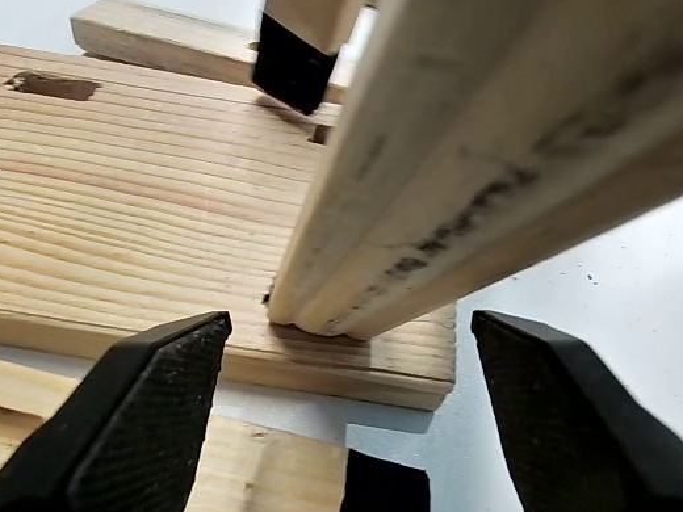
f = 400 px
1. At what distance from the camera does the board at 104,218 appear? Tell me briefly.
From the lens, the board at 104,218 is about 150 millimeters away.
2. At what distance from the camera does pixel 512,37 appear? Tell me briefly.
From the lens, pixel 512,37 is about 39 millimeters away.
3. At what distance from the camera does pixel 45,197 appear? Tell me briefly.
From the lens, pixel 45,197 is about 151 millimeters away.
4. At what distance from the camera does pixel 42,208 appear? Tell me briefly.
From the lens, pixel 42,208 is about 148 millimeters away.
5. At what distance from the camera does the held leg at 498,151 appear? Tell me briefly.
From the lens, the held leg at 498,151 is about 49 millimeters away.
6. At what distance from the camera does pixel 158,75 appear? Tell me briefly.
From the lens, pixel 158,75 is about 208 millimeters away.
